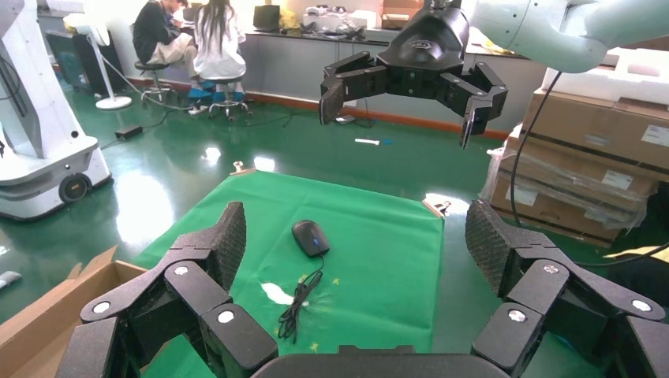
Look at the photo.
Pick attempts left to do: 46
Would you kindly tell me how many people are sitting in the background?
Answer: There are two people sitting in the background.
How far does the camera sit from point <20, 161> in feet? Roughly is fine. Number only.
Answer: 7
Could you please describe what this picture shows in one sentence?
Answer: A robot's gripper is held over a green cloth with a black wired mouse on it, in a room with a shiny green floor, another robot arm, cardboard boxes and people sitting at a bench.
Point <155, 176> — depth in feet? Roughly is fine. Number only.
Answer: 8
Does the mouse at <310, 237> appear deeper in the image than point <617, 145>? Write 1 for yes and 0 for no.
Answer: 0
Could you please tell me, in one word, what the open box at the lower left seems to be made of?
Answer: Cardboard
depth of point <39, 109>
Use feet. Roughly is fine. Number only.
Answer: 7
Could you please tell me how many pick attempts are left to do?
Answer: There are 46 pick attempts left to do.
